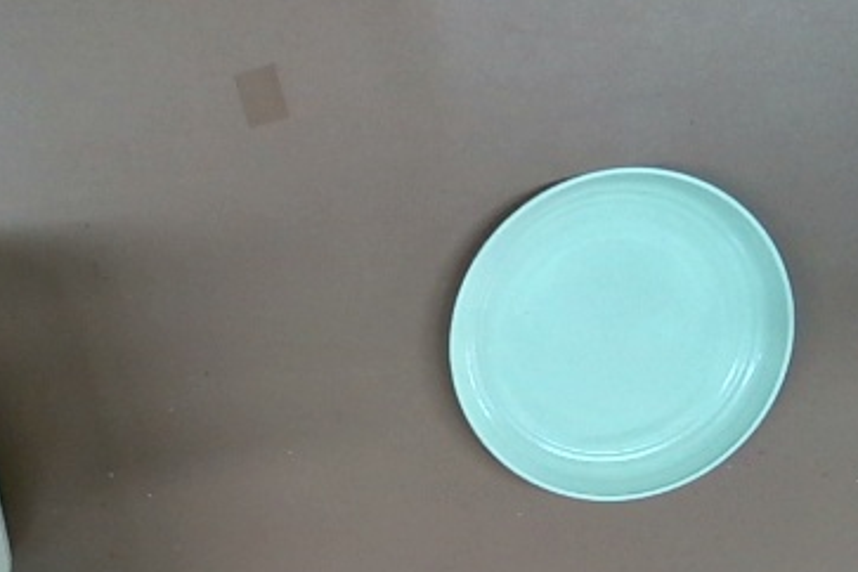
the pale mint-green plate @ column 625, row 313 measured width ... 20 cm
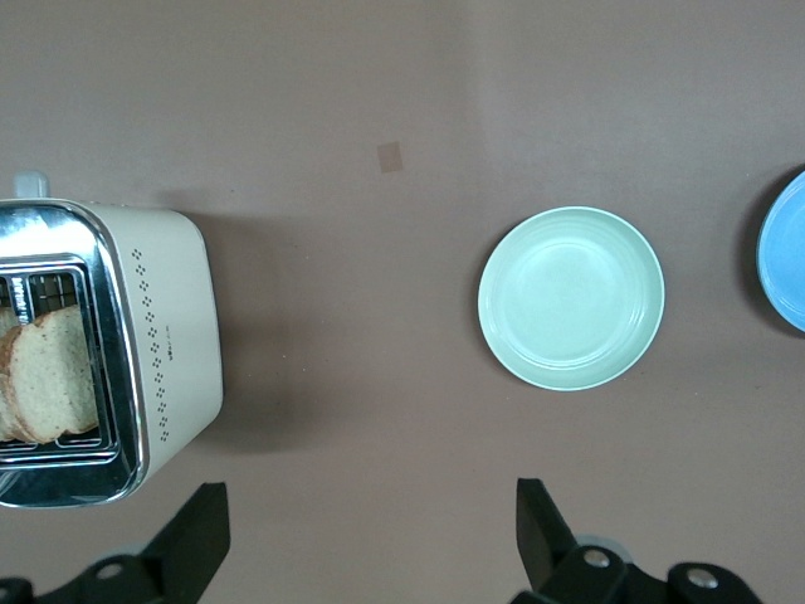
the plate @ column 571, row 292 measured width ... 20 cm
